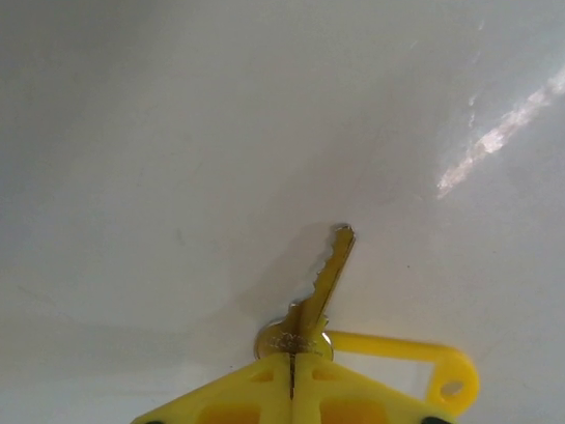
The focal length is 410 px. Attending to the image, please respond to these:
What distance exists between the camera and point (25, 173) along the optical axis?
3.14 inches

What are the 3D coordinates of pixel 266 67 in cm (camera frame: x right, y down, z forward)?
(-0.3, -2.4, 6.7)

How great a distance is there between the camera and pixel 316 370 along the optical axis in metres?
0.081

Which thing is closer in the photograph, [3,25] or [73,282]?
[3,25]

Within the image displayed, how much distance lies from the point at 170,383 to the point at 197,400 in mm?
41

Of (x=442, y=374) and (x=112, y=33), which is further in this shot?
(x=442, y=374)

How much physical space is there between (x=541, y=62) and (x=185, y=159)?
0.202 feet

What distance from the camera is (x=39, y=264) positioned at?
0.297 ft

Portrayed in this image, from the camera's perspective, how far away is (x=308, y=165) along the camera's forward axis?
0.075 meters

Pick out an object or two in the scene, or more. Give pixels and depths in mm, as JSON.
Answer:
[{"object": "pale table", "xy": [163, 132], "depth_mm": 74}, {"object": "yellow tag", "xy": [412, 350], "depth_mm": 92}]

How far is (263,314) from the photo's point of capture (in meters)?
0.093

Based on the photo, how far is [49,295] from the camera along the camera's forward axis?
0.311 feet

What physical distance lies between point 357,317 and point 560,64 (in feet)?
0.197

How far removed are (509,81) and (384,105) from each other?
2.0 cm

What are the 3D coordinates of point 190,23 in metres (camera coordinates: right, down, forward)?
(-0.015, -0.030, 0.065)

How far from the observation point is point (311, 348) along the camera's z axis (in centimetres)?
9.1

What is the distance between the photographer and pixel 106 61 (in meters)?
0.069
